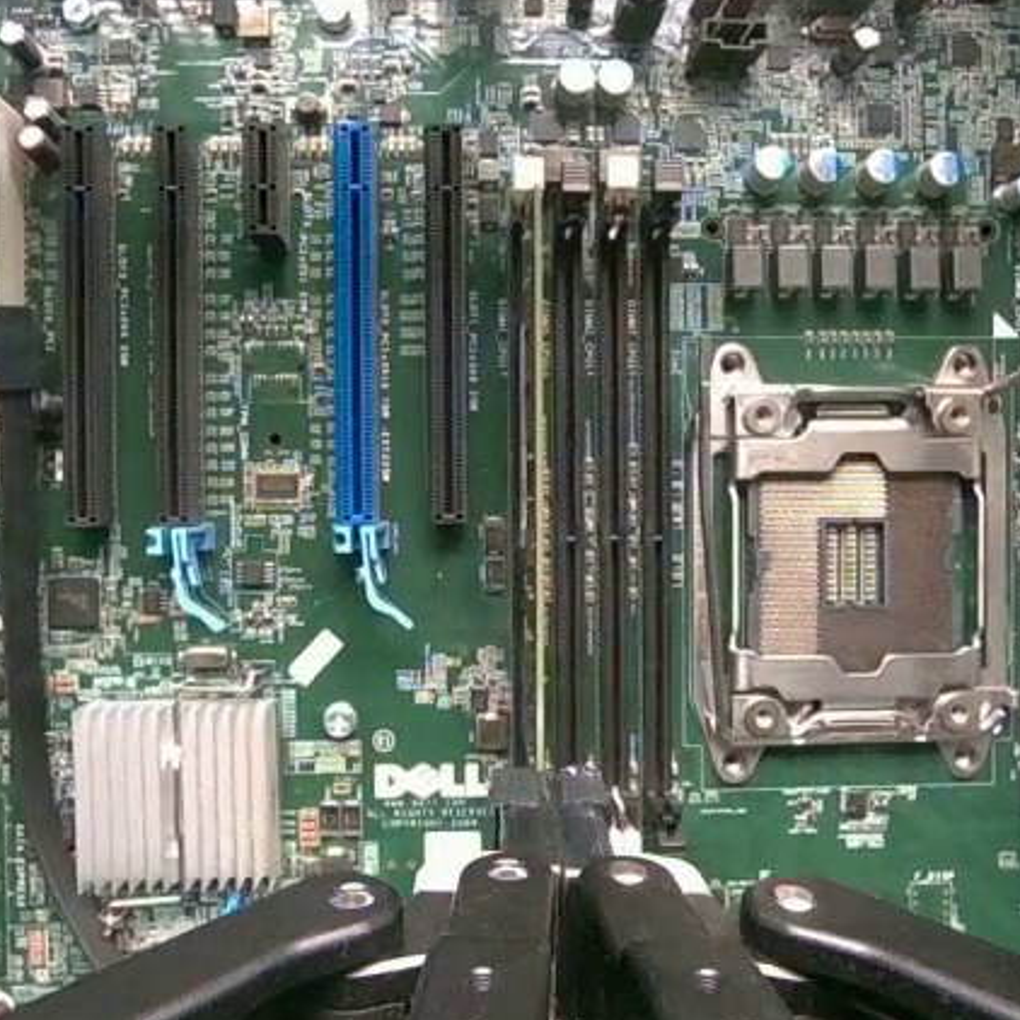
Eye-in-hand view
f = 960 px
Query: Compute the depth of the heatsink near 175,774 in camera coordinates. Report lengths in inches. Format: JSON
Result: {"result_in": 8.4}
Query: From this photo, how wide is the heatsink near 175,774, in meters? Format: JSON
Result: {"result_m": 0.045}
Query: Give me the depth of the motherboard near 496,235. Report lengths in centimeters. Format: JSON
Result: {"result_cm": 22.3}
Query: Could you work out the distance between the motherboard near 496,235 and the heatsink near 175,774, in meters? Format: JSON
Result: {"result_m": 0.144}
